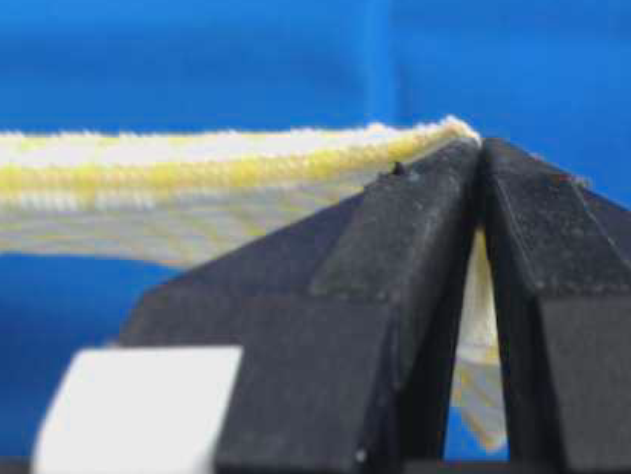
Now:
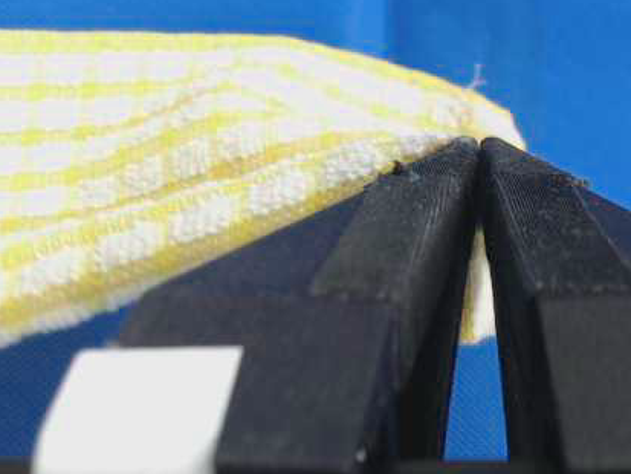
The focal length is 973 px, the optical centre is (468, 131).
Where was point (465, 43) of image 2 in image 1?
hidden
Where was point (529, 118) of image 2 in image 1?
hidden
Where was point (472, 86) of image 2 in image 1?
hidden
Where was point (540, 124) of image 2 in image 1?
hidden
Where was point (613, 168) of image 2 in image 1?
hidden
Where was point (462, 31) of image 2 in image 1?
hidden
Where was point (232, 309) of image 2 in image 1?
on the gripper
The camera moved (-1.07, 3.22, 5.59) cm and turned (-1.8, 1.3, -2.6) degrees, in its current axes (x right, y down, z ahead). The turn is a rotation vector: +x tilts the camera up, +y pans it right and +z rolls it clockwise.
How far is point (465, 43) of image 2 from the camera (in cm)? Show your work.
Same point in image 1: hidden, so can't triangulate
Estimated depth: about 27.7 cm
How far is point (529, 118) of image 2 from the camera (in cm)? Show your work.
Same point in image 1: hidden, so can't triangulate
Estimated depth: about 27.2 cm
